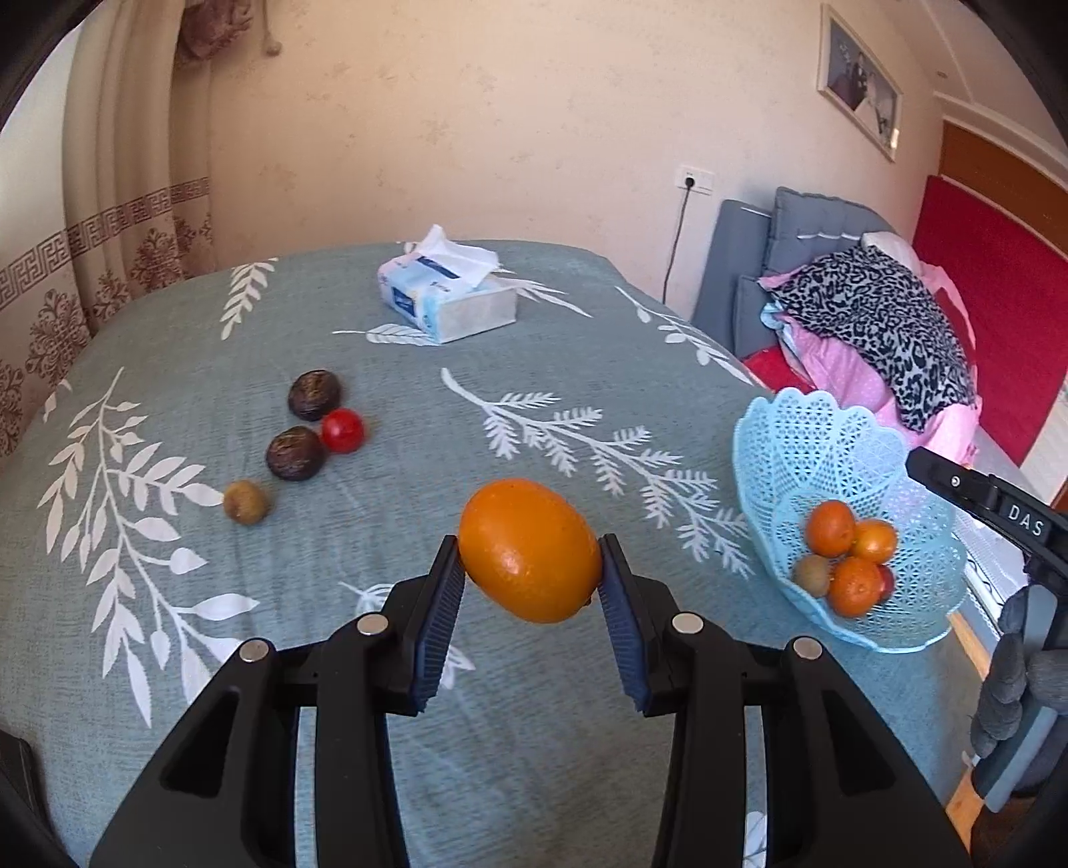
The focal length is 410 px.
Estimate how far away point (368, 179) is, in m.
0.863
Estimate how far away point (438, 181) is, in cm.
94.0
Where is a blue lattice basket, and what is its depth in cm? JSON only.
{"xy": [802, 453], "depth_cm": 27.7}
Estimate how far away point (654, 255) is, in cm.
134.7
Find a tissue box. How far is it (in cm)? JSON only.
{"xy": [432, 296], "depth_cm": 33.8}
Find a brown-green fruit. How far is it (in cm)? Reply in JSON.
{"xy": [246, 501], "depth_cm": 18.8}
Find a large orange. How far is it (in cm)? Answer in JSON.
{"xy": [528, 549], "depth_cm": 10.1}
